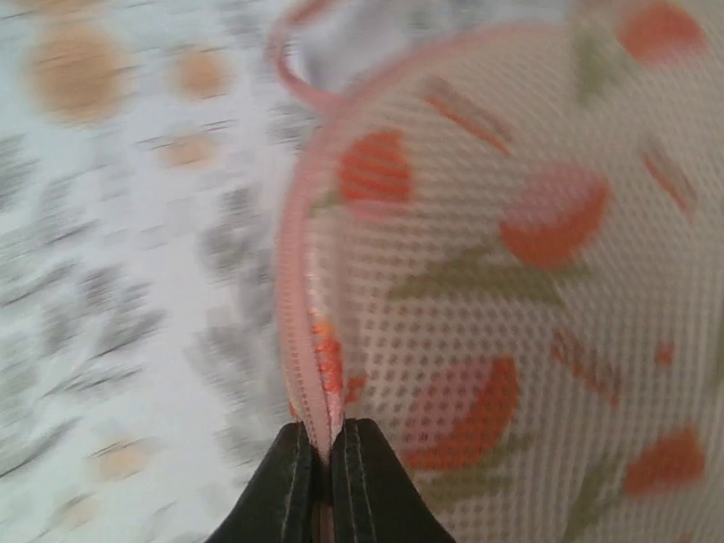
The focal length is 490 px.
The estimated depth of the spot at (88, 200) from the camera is 14.4 centimetres.
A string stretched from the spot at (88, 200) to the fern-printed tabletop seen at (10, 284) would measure 3.4 centimetres.
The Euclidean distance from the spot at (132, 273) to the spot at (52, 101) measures 5.9 centimetres.
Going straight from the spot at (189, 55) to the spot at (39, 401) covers 11.8 centimetres.
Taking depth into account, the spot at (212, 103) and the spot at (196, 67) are 1.3 centimetres apart.
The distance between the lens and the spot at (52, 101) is 14.3 centimetres.
